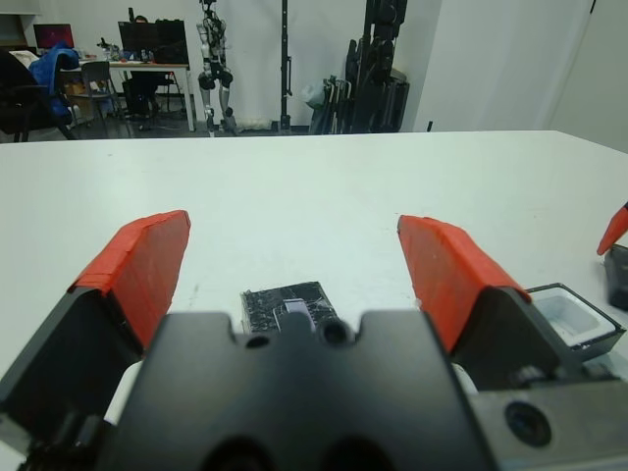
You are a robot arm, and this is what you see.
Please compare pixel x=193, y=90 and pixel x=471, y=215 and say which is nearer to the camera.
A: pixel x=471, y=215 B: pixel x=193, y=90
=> A
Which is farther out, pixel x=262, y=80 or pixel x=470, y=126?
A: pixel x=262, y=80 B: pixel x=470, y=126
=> A
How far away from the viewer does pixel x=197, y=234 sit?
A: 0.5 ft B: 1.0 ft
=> B
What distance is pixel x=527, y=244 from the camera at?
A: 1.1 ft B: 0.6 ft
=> A
